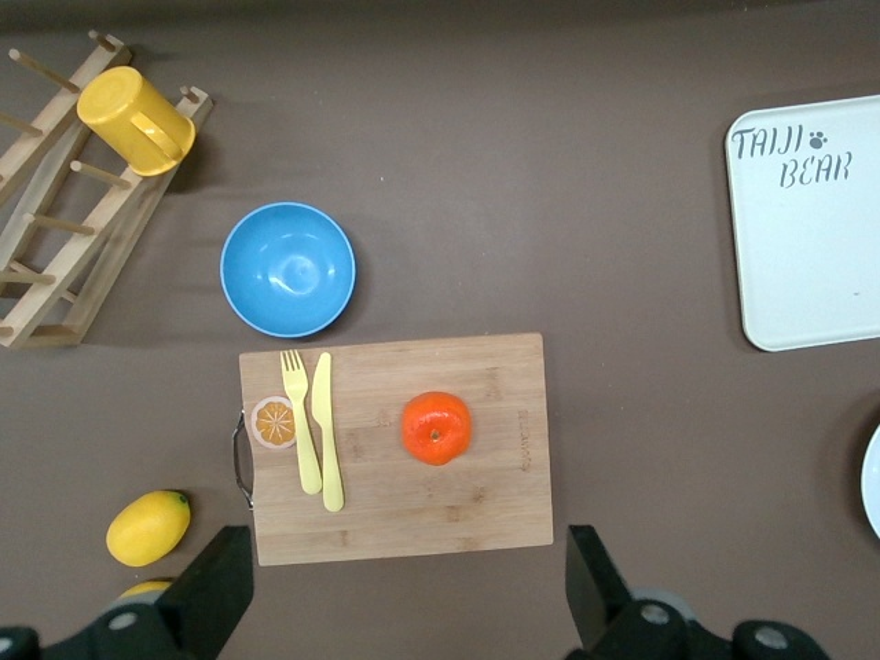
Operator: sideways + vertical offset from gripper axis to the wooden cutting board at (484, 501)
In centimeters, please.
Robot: 5.4 cm to the right / 15.6 cm down
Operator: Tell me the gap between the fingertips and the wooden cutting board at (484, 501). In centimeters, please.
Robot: 44.2 cm
